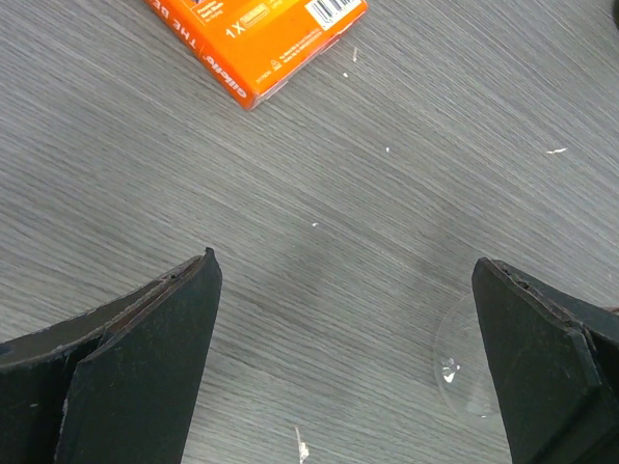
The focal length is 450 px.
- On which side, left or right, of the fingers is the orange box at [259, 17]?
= left
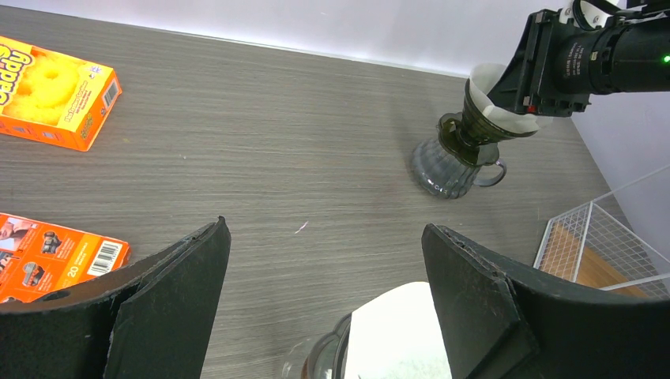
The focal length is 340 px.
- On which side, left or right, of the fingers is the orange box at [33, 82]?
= left
